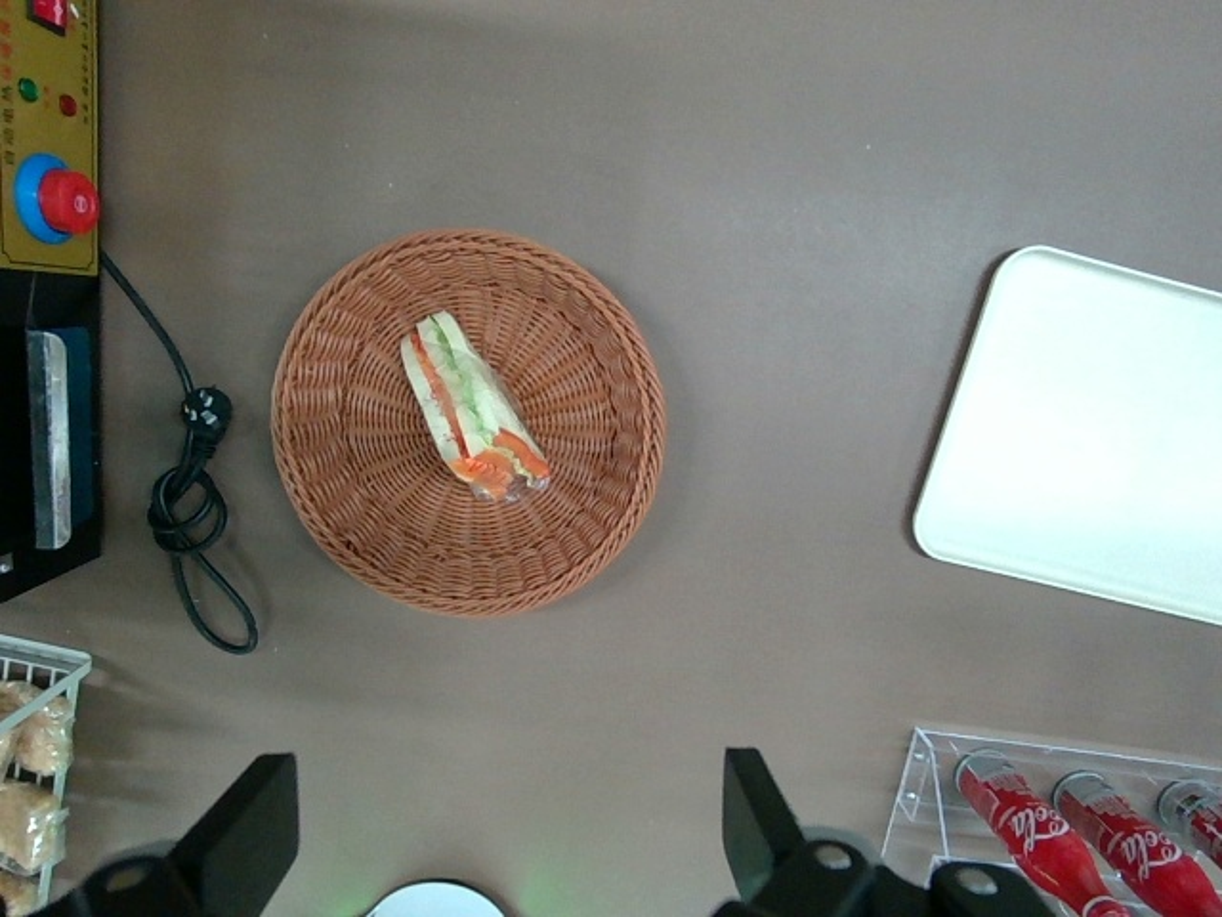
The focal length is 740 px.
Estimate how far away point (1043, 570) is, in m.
0.642
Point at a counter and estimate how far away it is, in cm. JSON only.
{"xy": [764, 155], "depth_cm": 57.7}
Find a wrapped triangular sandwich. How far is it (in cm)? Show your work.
Pixel: (472, 405)
Edge pixels: (432, 435), (503, 391)
Size in pixels = √((503 - 432)² + (435 - 391)²) = 84 px
Physical size ≈ 5.9 cm
Depth = focal length · physical size / size in pixels = 740 · 5.9 / 84 = 52.0 cm
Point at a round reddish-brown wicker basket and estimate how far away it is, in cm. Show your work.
Pixel: (346, 480)
Edge pixels: (272, 424), (665, 424)
Size in pixels = 665 - 272 = 393 px
Physical size ≈ 29.9 cm
Depth = focal length · physical size / size in pixels = 740 · 29.9 / 393 = 56.3 cm
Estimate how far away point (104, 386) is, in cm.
59.8
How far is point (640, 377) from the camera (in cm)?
56.2
